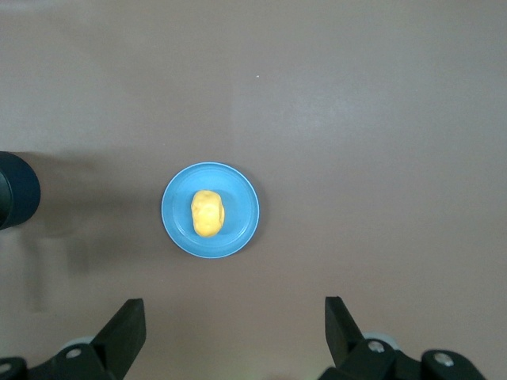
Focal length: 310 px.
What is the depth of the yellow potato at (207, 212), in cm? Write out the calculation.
Physical span: about 9.2 cm
Opposite edges: (207, 190), (207, 237)
Span in the image = 237 - 190 = 47 px
Distance from the camera = focal length * physical span / span in the image = 310 * 9.2 / 47 = 60.7 cm
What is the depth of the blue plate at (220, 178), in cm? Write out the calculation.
Physical span: about 19.9 cm
Opposite edges: (162, 210), (259, 210)
Span in the image = 259 - 162 = 97 px
Distance from the camera = focal length * physical span / span in the image = 310 * 19.9 / 97 = 63.6 cm
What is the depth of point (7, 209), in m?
0.56
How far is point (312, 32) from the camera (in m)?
0.58
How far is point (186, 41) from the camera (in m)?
0.59
